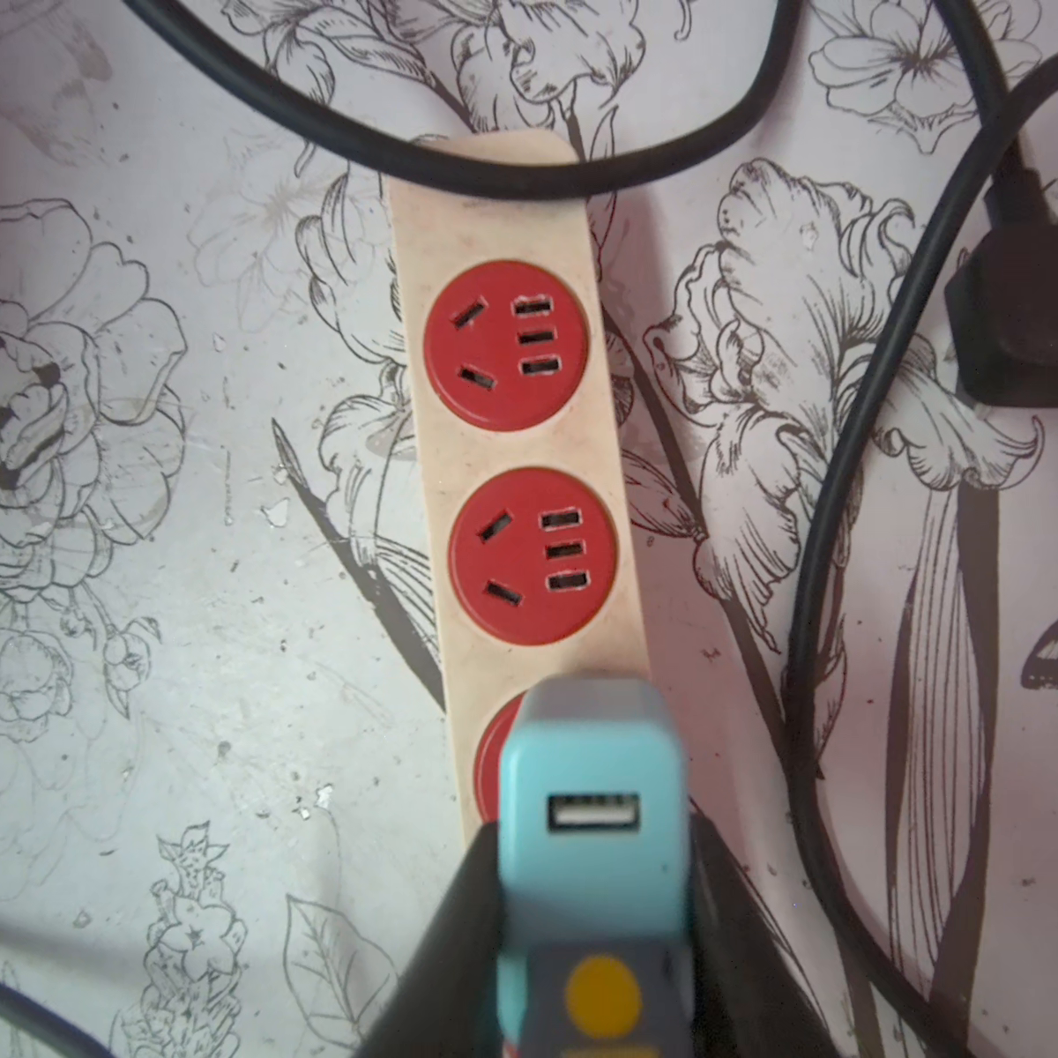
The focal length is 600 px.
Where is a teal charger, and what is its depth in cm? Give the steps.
Location: (593, 802)
Opposite edges: (498, 860), (689, 860)
Span in pixels = 689 - 498 = 191 px
Real span ≈ 2.5 cm
Distance = focal length · real span / span in pixels = 600 · 2.5 / 191 = 7.9 cm
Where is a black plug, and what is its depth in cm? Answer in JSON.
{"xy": [1052, 299], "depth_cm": 12.7}
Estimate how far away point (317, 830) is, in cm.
15.7
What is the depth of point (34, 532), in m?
0.164
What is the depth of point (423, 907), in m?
0.156
